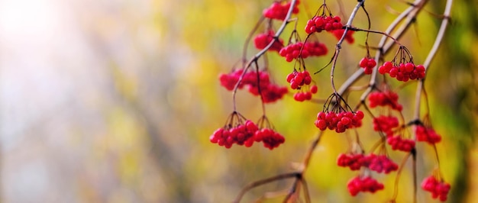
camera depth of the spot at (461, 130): 1.32m
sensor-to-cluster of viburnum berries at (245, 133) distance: 0.93m
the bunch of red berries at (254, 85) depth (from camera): 1.00m
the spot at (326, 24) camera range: 0.79m
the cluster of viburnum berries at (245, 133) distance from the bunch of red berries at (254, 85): 0.09m
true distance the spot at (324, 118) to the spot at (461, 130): 0.59m
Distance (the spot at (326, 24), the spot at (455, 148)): 0.63m
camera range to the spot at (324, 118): 0.81m
